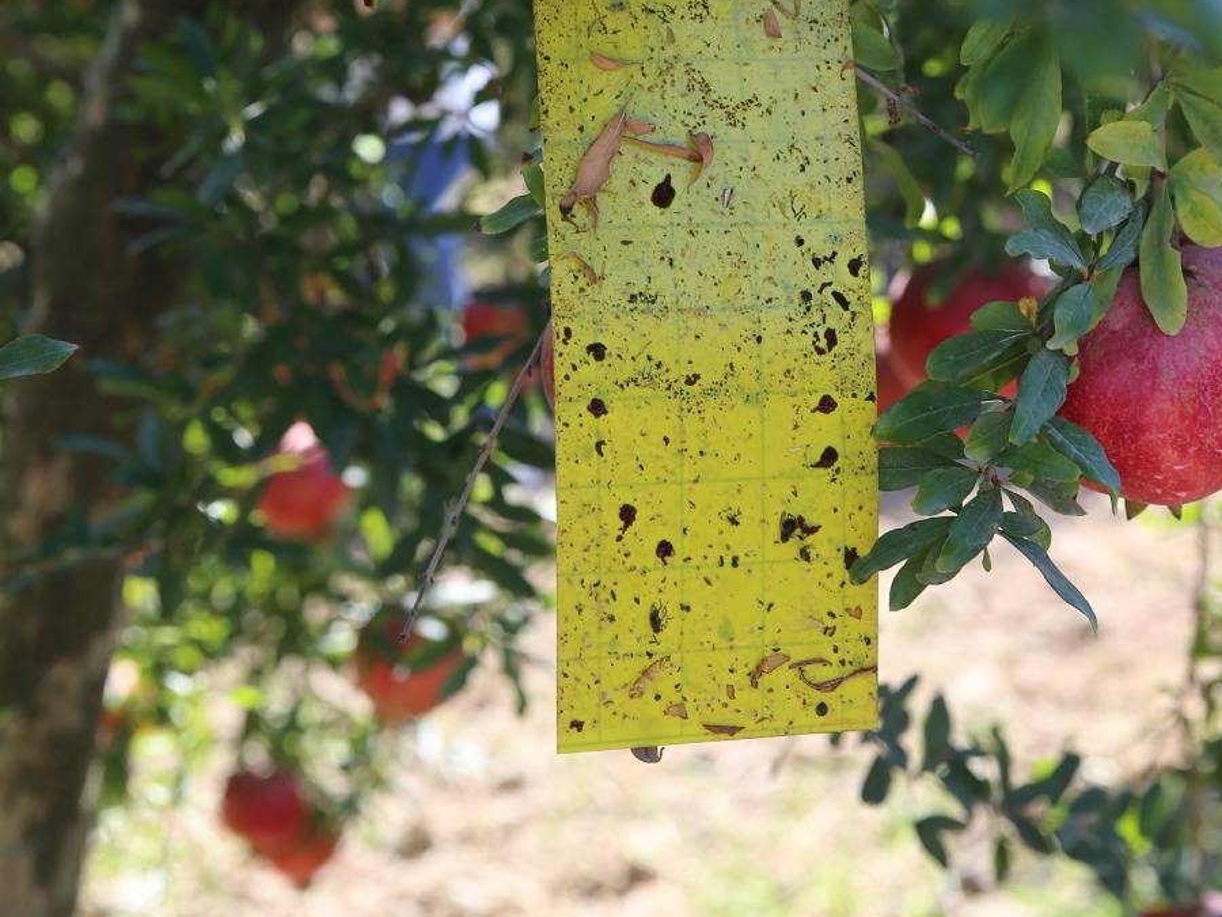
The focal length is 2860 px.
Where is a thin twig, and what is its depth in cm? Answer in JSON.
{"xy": [470, 487], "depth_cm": 81.0}
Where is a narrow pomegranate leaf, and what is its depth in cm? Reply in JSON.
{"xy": [1164, 266], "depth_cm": 84.1}
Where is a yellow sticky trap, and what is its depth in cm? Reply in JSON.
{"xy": [705, 332], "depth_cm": 84.0}
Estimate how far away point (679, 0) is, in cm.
84.5
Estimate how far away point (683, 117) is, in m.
0.842
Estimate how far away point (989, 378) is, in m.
0.863
